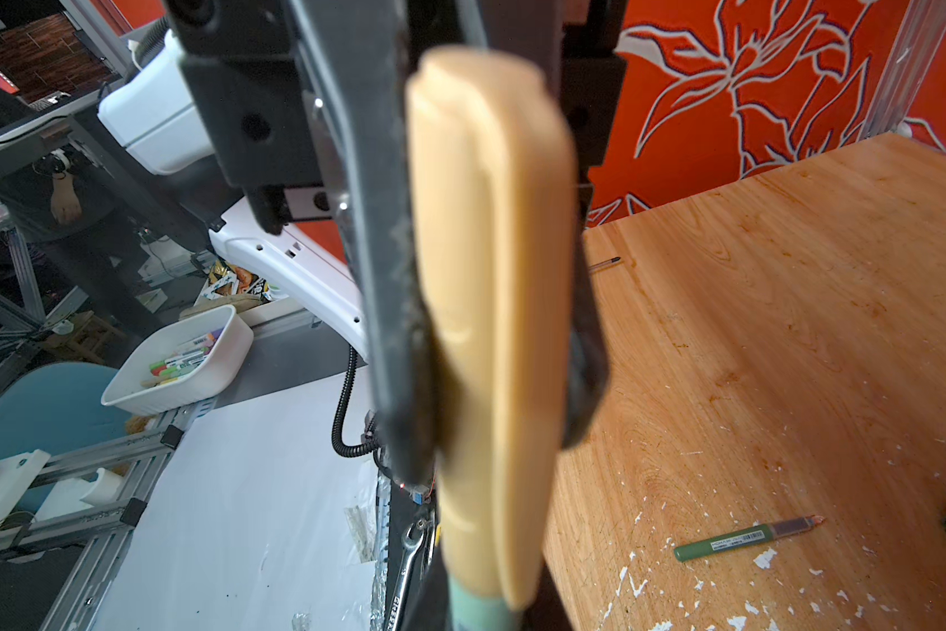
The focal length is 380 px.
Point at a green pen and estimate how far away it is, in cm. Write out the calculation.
Location: (762, 533)
Edges: (675, 554), (824, 519)
Size in pixels = √((824 - 675)² + (554 - 519)²) = 153 px
True size ≈ 12.8 cm
Depth = focal length × true size / size in pixels = 380 × 12.8 / 153 = 31.8 cm
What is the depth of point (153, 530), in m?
0.515
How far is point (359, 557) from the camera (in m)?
0.412
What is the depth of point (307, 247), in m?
0.356
